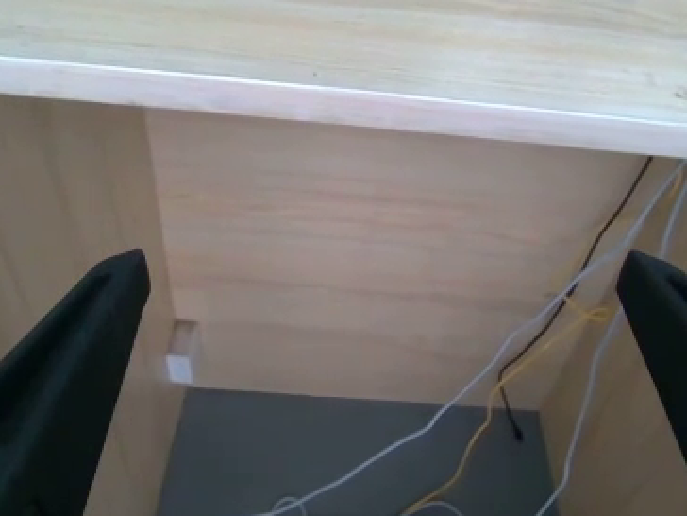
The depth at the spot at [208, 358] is 121.1 cm.
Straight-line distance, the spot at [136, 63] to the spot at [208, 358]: 99.6 cm.
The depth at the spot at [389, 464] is 119.4 cm.
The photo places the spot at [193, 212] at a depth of 96.8 cm.
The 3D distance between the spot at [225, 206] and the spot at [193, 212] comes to 5.1 cm.
